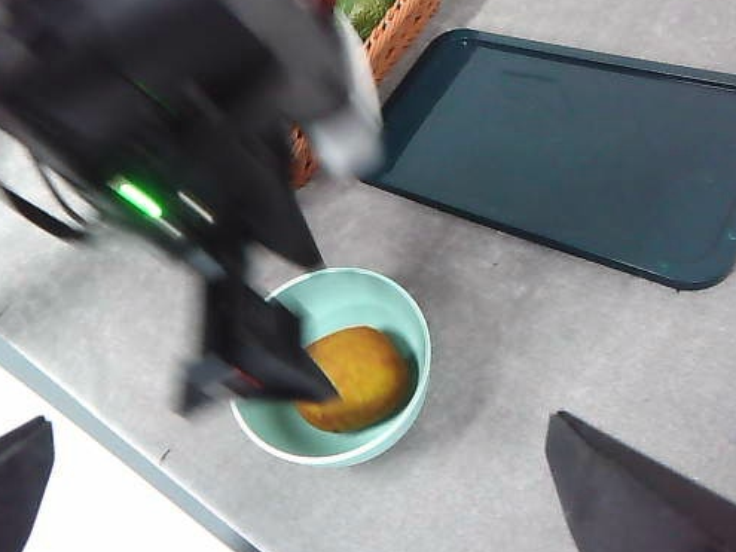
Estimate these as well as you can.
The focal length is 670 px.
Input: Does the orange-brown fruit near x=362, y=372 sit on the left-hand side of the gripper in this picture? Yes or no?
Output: no
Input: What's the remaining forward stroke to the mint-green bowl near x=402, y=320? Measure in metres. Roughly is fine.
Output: 0.26
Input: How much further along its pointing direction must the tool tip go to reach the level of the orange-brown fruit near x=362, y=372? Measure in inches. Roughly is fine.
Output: 9
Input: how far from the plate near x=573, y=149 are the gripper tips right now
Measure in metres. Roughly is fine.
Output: 0.40
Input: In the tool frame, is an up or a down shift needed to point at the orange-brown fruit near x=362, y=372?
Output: down
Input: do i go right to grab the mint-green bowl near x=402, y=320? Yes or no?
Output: yes
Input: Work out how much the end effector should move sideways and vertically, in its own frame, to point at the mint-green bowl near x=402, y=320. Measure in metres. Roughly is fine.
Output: right by 0.06 / down by 0.10
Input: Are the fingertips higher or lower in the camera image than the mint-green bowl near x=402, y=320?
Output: lower
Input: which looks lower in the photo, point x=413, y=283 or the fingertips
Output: the fingertips
